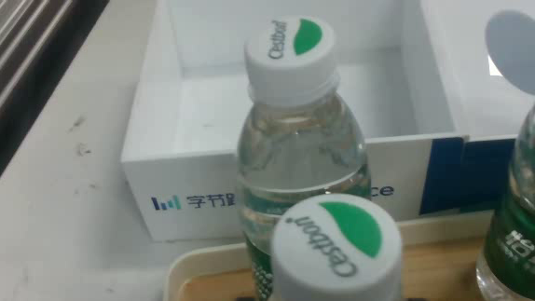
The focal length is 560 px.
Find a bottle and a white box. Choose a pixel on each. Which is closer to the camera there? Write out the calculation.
Bottle: pixel (302, 146), depth ≈ 21.3 cm
White box: pixel (440, 120), depth ≈ 34.7 cm
Depths: 21.3 < 34.7
Answer: bottle
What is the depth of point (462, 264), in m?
0.345
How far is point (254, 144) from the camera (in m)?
0.222
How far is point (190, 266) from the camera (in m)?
0.359
